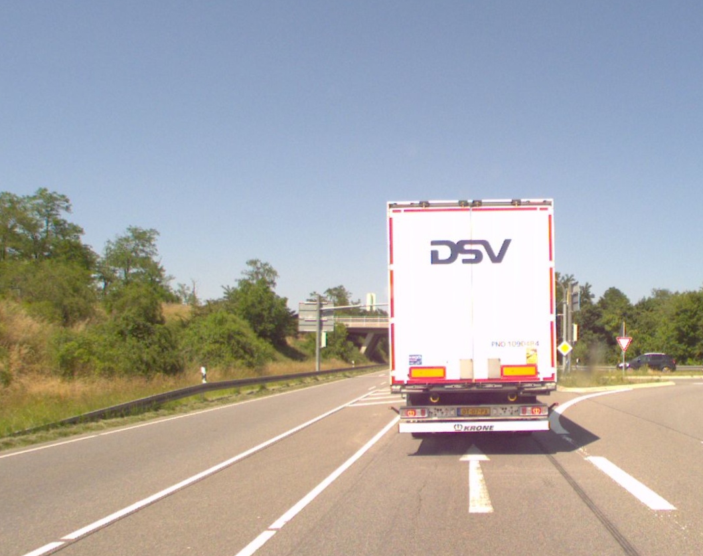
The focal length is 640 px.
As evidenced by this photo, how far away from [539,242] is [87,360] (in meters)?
22.7

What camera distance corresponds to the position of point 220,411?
2065 cm

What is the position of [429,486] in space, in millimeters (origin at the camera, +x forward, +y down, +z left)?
(7412, 2449, -950)

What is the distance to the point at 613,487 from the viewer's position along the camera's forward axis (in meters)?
6.73

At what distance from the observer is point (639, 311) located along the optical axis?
7234 cm

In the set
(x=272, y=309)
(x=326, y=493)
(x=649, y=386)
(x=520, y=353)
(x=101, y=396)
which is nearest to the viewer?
(x=326, y=493)

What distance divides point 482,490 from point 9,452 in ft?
30.3

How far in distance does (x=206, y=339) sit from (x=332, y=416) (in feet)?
77.5

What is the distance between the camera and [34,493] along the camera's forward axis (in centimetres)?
818

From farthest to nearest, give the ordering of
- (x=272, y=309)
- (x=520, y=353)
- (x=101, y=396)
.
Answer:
(x=272, y=309), (x=101, y=396), (x=520, y=353)

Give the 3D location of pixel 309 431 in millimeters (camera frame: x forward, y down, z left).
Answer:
(13870, 3254, 807)

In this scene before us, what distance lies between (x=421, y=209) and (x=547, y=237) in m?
2.02

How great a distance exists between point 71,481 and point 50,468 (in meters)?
1.39

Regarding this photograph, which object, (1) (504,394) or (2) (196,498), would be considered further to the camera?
(1) (504,394)

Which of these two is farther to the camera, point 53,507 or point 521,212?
point 521,212

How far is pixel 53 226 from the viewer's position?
72.7 m

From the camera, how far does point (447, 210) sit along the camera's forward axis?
10.00 meters

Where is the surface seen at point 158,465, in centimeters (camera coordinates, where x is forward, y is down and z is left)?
(997, 279, 278)

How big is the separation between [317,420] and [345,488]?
8878 millimetres

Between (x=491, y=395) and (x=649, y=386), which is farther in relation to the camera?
(x=649, y=386)

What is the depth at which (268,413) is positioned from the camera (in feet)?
62.0

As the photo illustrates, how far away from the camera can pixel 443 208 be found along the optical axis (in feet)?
32.8

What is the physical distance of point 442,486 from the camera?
729 cm
